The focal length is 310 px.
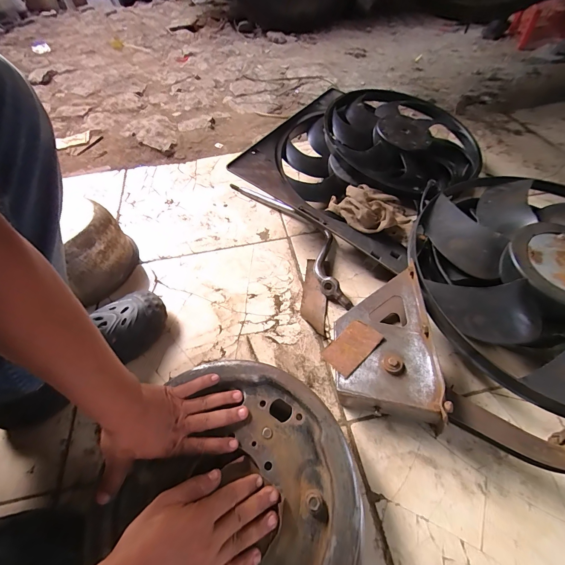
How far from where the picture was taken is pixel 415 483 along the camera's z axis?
393mm

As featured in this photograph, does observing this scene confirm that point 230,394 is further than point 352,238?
No

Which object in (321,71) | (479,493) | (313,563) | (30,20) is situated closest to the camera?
(313,563)

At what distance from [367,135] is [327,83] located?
0.539 m

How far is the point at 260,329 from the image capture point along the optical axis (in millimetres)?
549

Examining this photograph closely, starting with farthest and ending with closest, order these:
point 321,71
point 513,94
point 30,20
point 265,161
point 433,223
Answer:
point 30,20, point 321,71, point 513,94, point 265,161, point 433,223

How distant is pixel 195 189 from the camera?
80.3cm

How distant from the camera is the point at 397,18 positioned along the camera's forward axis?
1.225m

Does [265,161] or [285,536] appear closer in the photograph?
[285,536]

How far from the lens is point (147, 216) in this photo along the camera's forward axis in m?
0.741

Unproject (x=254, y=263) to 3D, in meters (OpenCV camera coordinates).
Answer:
(-0.060, -0.040, 0.644)

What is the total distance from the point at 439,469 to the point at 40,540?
480mm

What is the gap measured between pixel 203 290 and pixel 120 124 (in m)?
0.749

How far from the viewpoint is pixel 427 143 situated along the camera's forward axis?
2.148ft

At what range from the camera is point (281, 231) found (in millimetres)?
692

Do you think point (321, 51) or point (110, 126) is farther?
point (321, 51)

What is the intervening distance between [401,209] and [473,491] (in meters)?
0.473

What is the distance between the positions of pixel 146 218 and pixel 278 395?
1.819 ft

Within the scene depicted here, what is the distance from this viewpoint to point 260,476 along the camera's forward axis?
0.360m

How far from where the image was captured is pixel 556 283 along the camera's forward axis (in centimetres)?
43.8

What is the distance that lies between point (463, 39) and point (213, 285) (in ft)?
4.180

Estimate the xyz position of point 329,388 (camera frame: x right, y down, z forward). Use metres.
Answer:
(0.074, 0.166, 0.480)

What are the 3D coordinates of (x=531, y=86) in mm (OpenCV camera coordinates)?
(712, -559, 874)
